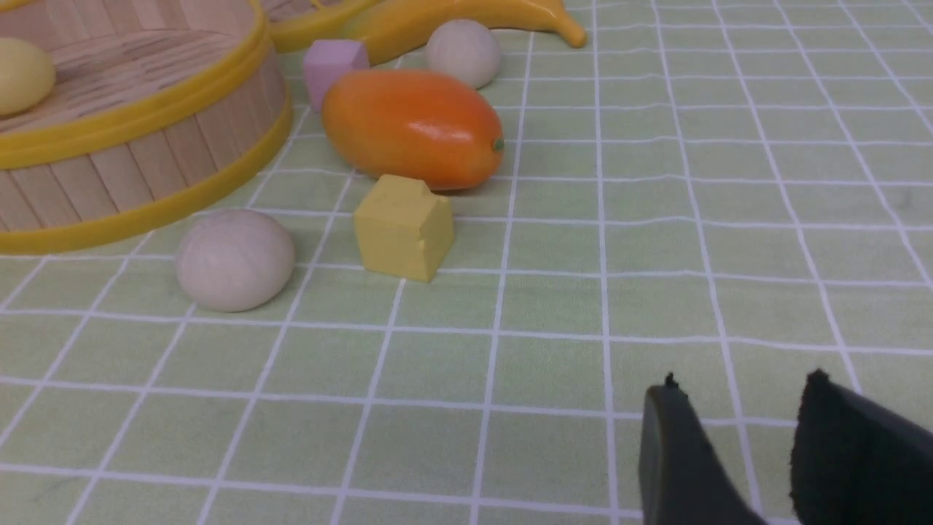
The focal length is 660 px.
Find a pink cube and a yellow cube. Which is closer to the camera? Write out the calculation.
Pink cube: pixel (335, 57), depth ≈ 42.2 cm
Yellow cube: pixel (403, 216), depth ≈ 30.2 cm
Depths: 30.2 < 42.2
Answer: yellow cube
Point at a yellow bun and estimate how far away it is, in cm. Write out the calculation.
Location: (27, 66)
Opposite edges: (28, 42), (28, 109)
Apparent span = 109 - 42 = 67 px
Actual span ≈ 4.0 cm
Distance = focal length · actual span / apparent span = 660 · 4.0 / 67 = 39.4 cm
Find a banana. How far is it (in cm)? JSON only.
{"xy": [393, 28], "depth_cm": 48.6}
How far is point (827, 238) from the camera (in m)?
0.325
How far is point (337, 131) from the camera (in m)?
0.364
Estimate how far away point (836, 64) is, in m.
0.449
